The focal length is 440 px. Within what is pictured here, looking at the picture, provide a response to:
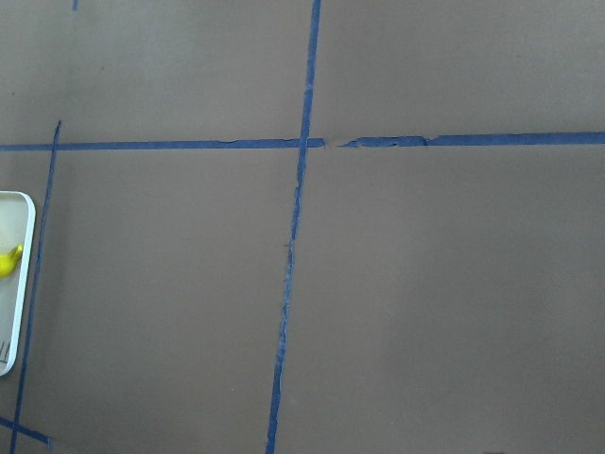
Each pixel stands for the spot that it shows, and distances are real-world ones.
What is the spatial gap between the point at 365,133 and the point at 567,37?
0.621ft

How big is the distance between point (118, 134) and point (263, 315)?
12.54 inches

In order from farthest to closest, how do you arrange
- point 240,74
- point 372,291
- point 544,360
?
point 240,74, point 372,291, point 544,360

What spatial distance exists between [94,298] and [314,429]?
0.335 metres

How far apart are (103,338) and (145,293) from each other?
0.290 ft

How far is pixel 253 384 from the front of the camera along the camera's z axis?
1.514 ft

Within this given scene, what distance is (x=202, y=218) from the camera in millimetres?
510

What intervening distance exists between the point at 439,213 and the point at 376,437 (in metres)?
0.215

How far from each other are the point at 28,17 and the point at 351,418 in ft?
2.483

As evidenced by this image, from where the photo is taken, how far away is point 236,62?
51.1 cm

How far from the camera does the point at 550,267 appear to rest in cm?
36.0

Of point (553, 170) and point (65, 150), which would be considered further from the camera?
point (65, 150)

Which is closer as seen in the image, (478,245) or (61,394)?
(478,245)

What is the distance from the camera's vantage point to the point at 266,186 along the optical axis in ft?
1.571

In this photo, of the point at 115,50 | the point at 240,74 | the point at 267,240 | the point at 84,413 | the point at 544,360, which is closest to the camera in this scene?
the point at 544,360

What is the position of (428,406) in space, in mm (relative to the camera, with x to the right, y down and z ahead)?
(111, 161, 388)

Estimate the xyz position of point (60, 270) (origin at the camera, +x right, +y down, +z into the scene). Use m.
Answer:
(-0.335, 0.061, 0.602)

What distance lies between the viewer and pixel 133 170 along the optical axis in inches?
22.19

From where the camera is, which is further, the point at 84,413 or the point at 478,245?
the point at 84,413

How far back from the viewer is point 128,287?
548 millimetres

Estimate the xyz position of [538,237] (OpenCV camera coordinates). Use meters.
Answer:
(0.196, 0.010, 0.365)

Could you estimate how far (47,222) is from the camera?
2.042ft

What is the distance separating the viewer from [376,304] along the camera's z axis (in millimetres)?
416
